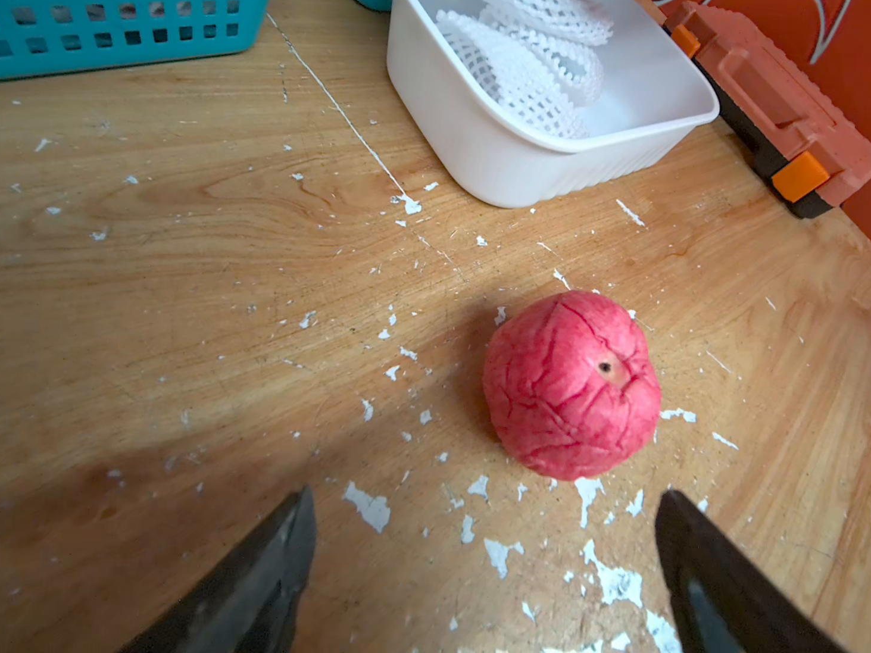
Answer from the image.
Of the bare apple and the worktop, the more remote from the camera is the worktop.
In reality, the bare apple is 6.5 cm wide.
